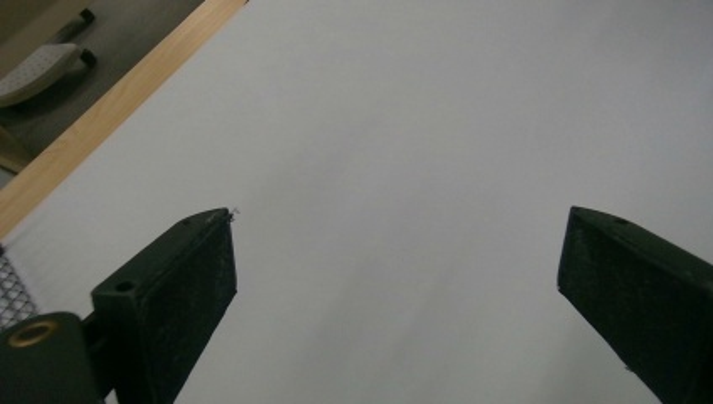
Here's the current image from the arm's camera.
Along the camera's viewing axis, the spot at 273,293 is 229 millimetres out.
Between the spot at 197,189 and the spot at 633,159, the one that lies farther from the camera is the spot at 197,189.
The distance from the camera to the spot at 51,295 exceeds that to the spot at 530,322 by 83 millimetres.
